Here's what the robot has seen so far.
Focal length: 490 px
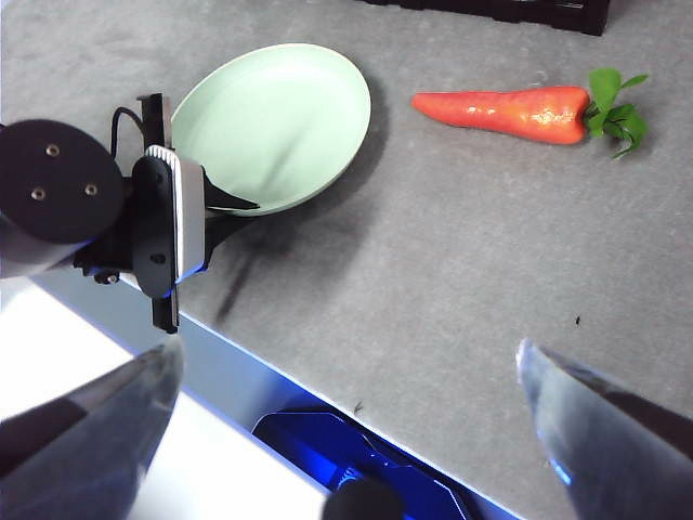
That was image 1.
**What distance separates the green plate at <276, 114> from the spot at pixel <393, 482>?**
72.4 centimeters

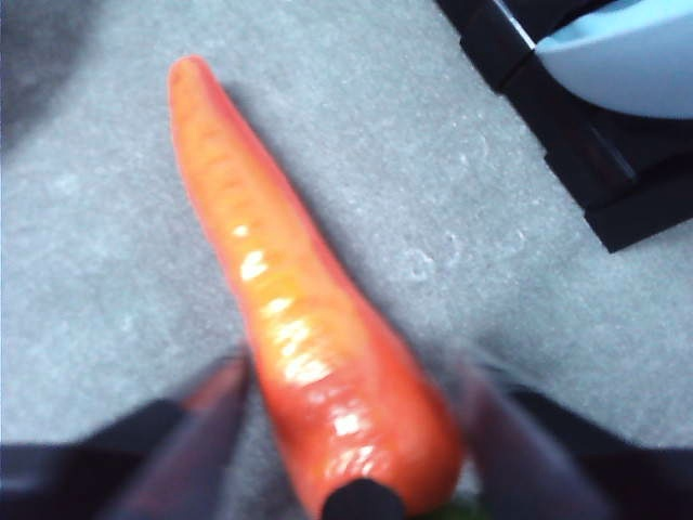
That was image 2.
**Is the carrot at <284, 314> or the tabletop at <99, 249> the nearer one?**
the carrot

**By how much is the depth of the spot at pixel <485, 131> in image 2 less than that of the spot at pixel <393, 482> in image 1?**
73.8 centimeters

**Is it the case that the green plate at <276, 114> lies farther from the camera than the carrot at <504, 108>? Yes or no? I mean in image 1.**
yes

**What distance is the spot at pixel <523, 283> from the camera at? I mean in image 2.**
16.1 centimeters

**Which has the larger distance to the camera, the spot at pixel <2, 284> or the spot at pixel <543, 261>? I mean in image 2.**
the spot at pixel <543, 261>

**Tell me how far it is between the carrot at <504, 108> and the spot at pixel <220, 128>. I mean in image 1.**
27.0 centimeters

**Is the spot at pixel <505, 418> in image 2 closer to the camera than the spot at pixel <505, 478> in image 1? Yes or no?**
yes

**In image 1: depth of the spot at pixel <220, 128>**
48.3 centimeters

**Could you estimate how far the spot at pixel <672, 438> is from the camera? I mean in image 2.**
15.6 centimeters

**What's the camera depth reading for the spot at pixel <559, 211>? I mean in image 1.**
35.8 centimeters

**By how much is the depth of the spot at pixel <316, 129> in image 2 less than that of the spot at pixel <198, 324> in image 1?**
25.4 centimeters

